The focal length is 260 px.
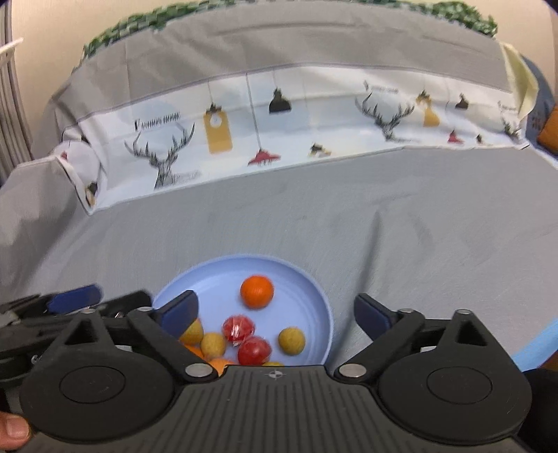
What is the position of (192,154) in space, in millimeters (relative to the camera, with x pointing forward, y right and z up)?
(633, -218, 203)

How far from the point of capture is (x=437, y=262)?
299 millimetres

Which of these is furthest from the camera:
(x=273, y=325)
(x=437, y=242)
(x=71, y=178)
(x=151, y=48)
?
(x=151, y=48)

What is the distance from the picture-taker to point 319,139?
0.651 m

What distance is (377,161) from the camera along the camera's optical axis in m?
0.560

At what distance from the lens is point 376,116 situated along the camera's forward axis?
0.635 m

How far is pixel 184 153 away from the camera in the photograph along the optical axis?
63.1 cm

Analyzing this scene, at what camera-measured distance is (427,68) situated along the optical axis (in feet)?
1.908

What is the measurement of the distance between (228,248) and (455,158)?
0.621m

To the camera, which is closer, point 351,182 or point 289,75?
point 351,182

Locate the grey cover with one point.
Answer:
(384, 226)

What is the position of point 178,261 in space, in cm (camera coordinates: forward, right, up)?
(36.8, -14.6, -4.2)

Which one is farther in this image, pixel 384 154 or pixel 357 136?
pixel 357 136

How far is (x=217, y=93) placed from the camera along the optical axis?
583mm

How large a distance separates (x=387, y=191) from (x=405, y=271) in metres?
0.206

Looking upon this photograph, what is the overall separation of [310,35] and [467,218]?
57.5cm

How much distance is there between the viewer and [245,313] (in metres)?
0.279

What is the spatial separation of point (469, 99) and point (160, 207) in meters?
0.979
